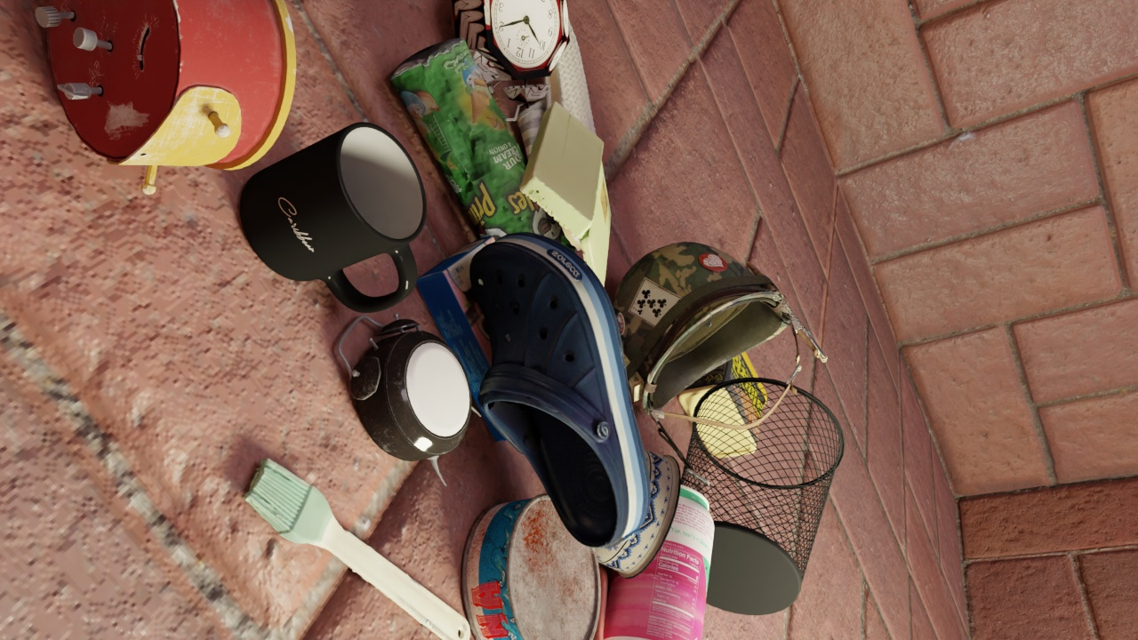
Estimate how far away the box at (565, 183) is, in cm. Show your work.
Opposite edges: (553, 104), (602, 284)
Real span across the line of sight ≈ 16.9 cm
Apparent span = sqrt((602 - 553)^2 + (284 - 104)^2) = 187 px
Focal length ≈ 820 px
Depth = focal length * real span / apparent span = 820 * 16.9 / 187 = 74.1 cm
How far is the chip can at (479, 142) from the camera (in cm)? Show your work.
Opposite edges: (448, 39), (562, 244)
Real span across the line of sight ≈ 20.3 cm
Apparent span = sqrt((562 - 448)^2 + (244 - 39)^2) = 235 px
Depth = focal length * real span / apparent span = 820 * 20.3 / 235 = 70.8 cm
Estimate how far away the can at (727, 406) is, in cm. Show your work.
Opposite edges: (707, 375), (755, 450)
Real span across the line of sight ≈ 11.8 cm
Apparent span = sqrt((755 - 707)^2 + (450 - 375)^2) = 89 px
Depth = focal length * real span / apparent span = 820 * 11.8 / 89 = 108.7 cm
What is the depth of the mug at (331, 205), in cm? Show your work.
Opposite edges: (357, 122), (357, 312)
Real span across the line of sight ≈ 12.2 cm
Apparent span = 312 - 122 = 190 px
Depth = focal length * real span / apparent span = 820 * 12.2 / 190 = 52.7 cm
